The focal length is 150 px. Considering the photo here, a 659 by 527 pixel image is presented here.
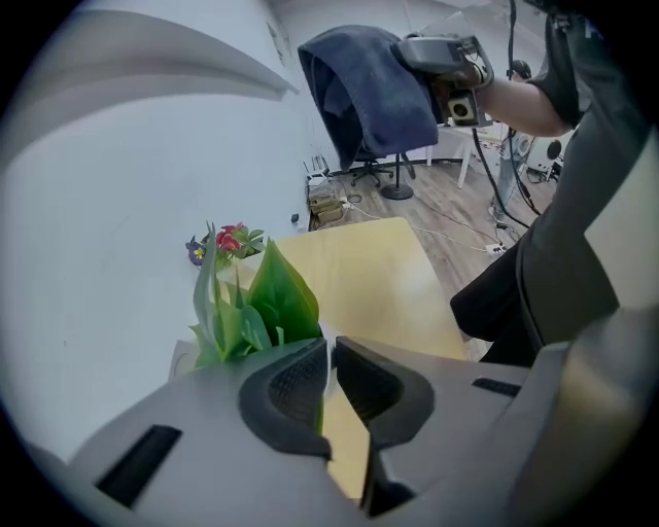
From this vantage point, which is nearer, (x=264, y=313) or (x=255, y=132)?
(x=264, y=313)

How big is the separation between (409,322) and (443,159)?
11.009 feet

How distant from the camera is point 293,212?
1.259m

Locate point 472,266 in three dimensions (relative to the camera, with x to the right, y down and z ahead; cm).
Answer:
(114.5, 3.0, 99.4)

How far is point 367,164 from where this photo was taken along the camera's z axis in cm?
208.1

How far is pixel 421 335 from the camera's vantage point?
0.247 m

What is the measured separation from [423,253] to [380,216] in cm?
133.9

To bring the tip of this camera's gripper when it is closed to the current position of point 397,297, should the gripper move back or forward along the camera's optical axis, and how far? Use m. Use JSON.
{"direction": "forward", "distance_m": 0.192}

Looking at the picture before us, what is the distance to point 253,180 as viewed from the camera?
2.326ft

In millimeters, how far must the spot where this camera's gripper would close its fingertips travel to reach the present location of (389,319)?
209

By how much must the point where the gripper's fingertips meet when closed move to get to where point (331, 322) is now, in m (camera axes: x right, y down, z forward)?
(-0.006, 0.069, 0.192)

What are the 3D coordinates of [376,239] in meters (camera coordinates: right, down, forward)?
(0.127, -0.063, 0.411)

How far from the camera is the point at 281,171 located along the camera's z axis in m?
1.085

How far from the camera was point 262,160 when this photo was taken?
0.798m

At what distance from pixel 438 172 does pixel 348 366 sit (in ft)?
9.675

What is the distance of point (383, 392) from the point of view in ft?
0.192

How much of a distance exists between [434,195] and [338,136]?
6.887 ft

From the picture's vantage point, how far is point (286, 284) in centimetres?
10.5

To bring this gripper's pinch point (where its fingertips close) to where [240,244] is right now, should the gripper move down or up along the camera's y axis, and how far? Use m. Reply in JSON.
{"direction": "up", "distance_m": 0.096}

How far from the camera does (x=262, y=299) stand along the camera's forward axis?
10.5cm

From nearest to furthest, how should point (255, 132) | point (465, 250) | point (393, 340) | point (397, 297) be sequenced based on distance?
point (393, 340)
point (397, 297)
point (255, 132)
point (465, 250)

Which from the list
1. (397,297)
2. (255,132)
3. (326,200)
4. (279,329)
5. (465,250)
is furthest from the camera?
(326,200)

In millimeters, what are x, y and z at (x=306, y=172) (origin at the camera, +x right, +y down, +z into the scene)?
(-299, -1144, 1798)

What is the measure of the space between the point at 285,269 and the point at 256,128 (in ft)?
3.741

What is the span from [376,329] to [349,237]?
0.258 m
